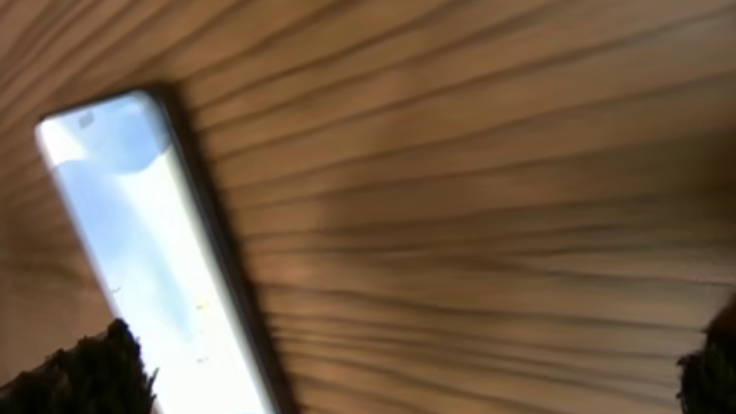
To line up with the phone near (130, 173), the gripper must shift left.
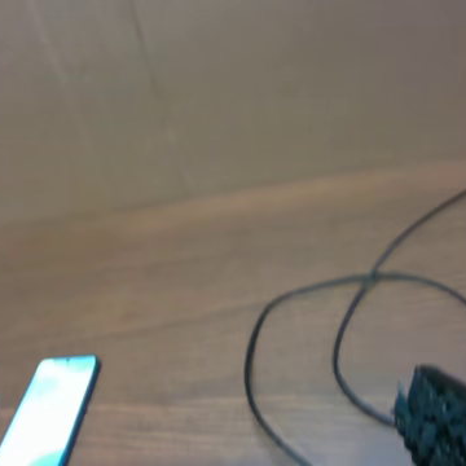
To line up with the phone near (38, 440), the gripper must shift left.
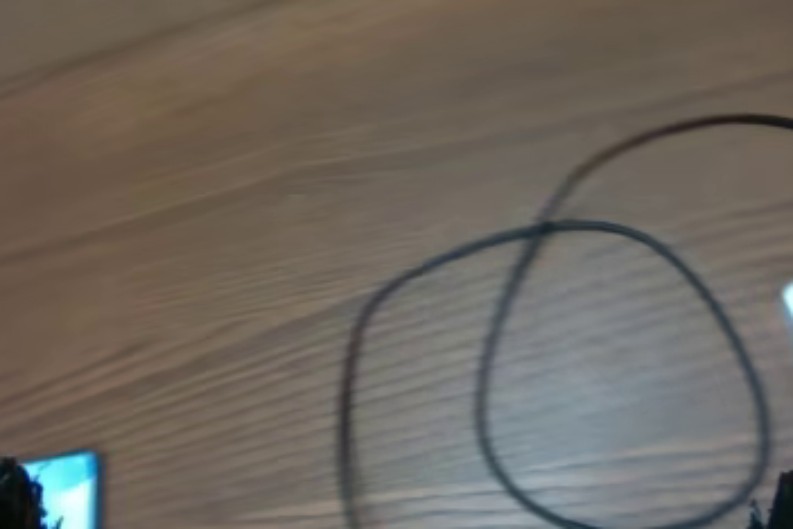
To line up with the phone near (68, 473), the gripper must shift left.
